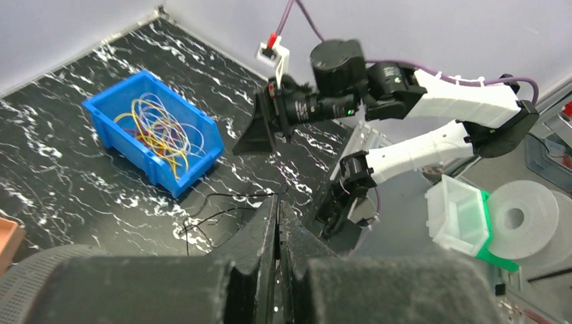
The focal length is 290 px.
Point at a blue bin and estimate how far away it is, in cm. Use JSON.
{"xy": [108, 104], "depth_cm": 59.1}
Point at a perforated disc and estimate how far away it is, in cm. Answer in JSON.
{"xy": [521, 202], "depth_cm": 70.0}
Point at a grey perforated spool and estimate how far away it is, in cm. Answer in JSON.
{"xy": [22, 280], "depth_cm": 41.7}
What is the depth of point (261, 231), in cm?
9.4
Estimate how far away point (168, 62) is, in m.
0.827
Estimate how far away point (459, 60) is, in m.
0.672
